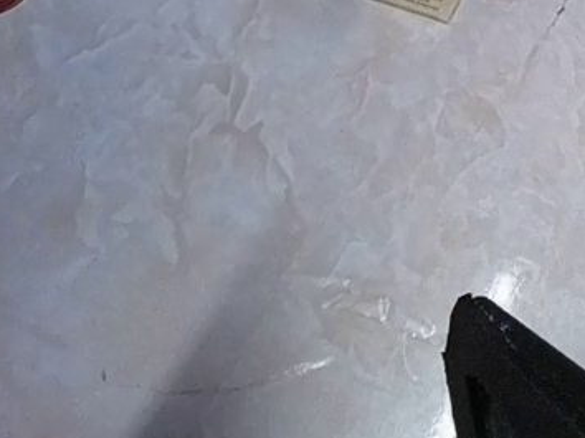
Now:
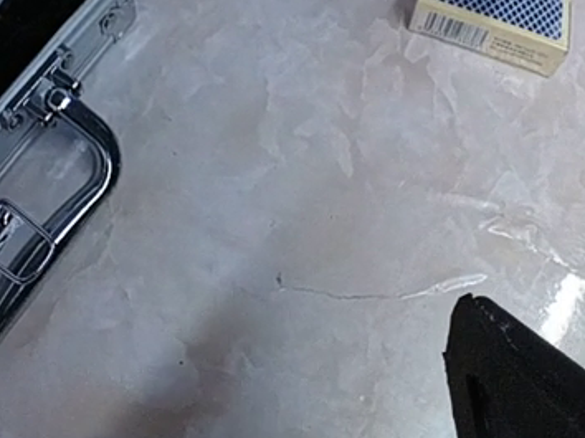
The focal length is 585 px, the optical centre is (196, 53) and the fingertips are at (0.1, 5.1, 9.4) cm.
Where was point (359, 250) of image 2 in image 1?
[187, 342]
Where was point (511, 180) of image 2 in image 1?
[358, 252]
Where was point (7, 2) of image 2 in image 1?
out of view
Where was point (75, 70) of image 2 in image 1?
out of view
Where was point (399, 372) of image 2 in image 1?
out of view
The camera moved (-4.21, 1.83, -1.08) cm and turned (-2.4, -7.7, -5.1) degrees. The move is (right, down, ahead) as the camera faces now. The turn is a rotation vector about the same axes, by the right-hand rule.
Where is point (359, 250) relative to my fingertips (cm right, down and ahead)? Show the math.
In image 1: (187, 342)
Lens distortion: too large to triangulate
Estimated depth ~ 18.2 cm
Right of the camera ~ 5.4 cm
Down from the camera ~ 6.5 cm
Offset = (right, down, depth) - fingertips = (5.4, 6.5, 18.2) - (0.1, 5.1, 9.4) = (5.3, 1.4, 8.8) cm
Would the fingertips close on that exact spot? no
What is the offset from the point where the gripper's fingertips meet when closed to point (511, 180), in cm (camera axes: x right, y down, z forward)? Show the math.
In image 1: (358, 252)
Lens distortion: too large to triangulate
Estimated depth ~ 18.9 cm
Right of the camera ~ 11.5 cm
Down from the camera ~ 4.6 cm
Offset = (right, down, depth) - fingertips = (11.5, 4.6, 18.9) - (0.1, 5.1, 9.4) = (11.4, -0.5, 9.5) cm
Would the fingertips close on that exact spot? no
